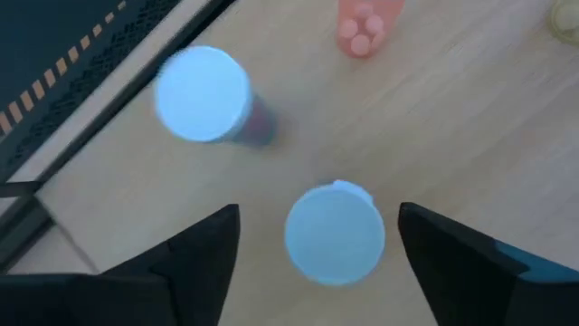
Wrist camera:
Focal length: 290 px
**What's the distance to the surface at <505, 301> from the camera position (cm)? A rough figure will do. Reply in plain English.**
I'd estimate 6 cm.

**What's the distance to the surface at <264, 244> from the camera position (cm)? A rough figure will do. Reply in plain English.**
I'd estimate 13 cm.

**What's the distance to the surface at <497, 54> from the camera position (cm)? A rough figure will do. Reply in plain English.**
I'd estimate 12 cm.

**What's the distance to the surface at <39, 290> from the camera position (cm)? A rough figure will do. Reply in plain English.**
I'd estimate 4 cm.

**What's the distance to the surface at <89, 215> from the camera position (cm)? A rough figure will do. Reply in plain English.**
I'd estimate 14 cm.

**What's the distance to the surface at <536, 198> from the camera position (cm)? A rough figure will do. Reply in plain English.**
I'd estimate 12 cm.

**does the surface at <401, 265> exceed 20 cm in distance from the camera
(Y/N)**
N

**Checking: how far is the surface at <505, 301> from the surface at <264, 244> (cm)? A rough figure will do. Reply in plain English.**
Roughly 9 cm.

